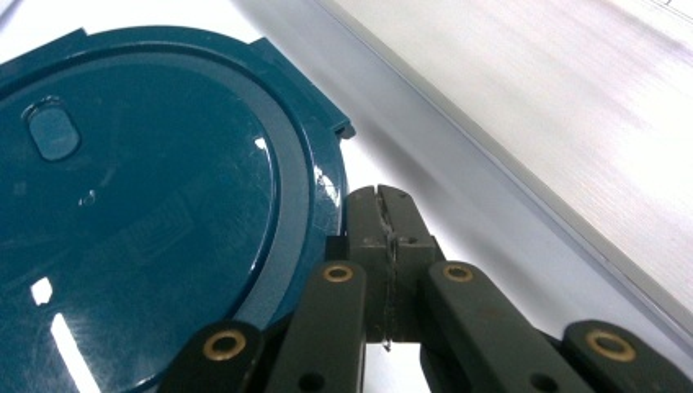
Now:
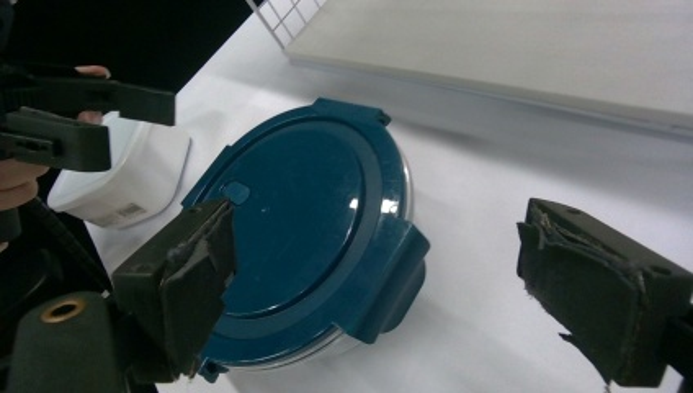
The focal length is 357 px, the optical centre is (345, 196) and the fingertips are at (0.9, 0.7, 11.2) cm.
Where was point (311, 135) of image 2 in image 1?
[223, 96]
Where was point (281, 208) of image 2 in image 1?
[120, 205]
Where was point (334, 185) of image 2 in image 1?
[222, 221]
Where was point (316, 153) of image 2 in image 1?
[217, 135]
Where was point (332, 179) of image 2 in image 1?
[224, 206]
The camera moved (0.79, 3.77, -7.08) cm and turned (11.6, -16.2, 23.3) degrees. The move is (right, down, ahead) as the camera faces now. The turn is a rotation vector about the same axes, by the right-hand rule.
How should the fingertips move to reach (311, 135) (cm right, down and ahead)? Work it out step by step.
Same point in image 1: (223, 96)
Lens distortion: small
Without the rotation = (223, 96) rotated by (-11.6, 16.2, -23.3) degrees = (315, 205)
Shift in y = 205 − 135 = 70 px
Pixels from centre = 205 − 196 = 9 px
Depth = (focal length × move down − pixels from centre × move ahead) ÷ shift = (357 × 3.77 − 9 × (-7.08)) ÷ 70 = (1345.89 − (-63.72)) ÷ 70 = 1409.61 ÷ 70 = 20.1 cm
Right of the camera = (x − centre x) × depth ÷ focal length = (311 − 345) × 20.1 ÷ 357 = -1.9 cm
Down from the camera = (y − centre y) × depth ÷ focal length = (135 − 196) × 20.1 ÷ 357 = -3.4 cm
From the fingertips = (right, down, depth) − fingertips = (-1.9, -3.4, 20.1) − (0.9, 0.7, 11.2) = (-2.8, -4.1, 8.9) cm
Between the fingers? no
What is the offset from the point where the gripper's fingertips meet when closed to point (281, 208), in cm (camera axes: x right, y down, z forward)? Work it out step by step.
Same point in image 1: (120, 205)
Lens distortion: small
Without the rotation = (120, 205) rotated by (-11.6, 16.2, -23.3) degrees = (267, 335)
Shift in y = 335 − 208 = 127 px
Pixels from centre = 335 − 196 = 139 px
Depth = (focal length × move down − pixels from centre × move ahead) ÷ shift = (357 × 3.77 − 139 × (-7.08)) ÷ 127 = (1345.89 − (-984.12)) ÷ 127 = 2330.01 ÷ 127 = 18.3 cm
Right of the camera = (x − centre x) × depth ÷ focal length = (281 − 345) × 18.3 ÷ 357 = -3.3 cm
Down from the camera = (y − centre y) × depth ÷ focal length = (208 − 196) × 18.3 ÷ 357 = 0.6 cm
From the fingertips = (right, down, depth) − fingertips = (-3.3, 0.6, 18.3) − (0.9, 0.7, 11.2) = (-4.2, -0.1, 7.1) cm
Between the fingers? no
